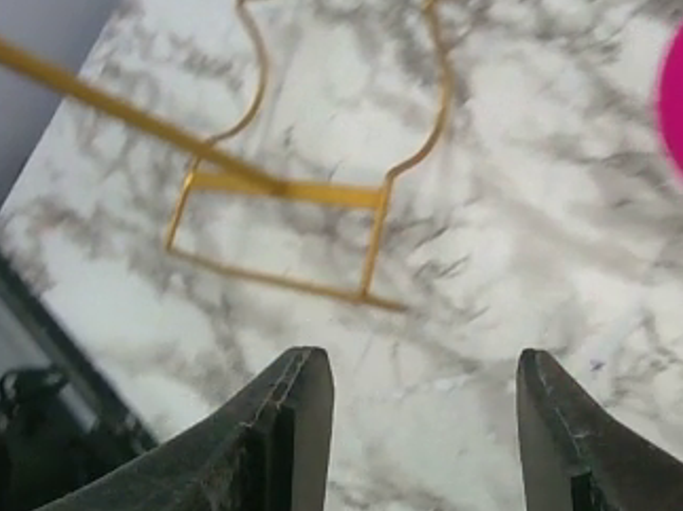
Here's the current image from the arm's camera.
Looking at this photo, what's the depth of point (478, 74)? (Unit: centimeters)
Maybe 48.3cm.
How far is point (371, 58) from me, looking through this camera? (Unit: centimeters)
53.6cm or so.
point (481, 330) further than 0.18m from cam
Yes
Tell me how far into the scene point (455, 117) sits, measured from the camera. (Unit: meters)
Around 0.486m.
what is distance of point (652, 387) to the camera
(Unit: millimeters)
I'd estimate 381mm.
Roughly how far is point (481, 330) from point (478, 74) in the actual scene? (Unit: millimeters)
Straight line: 152mm.
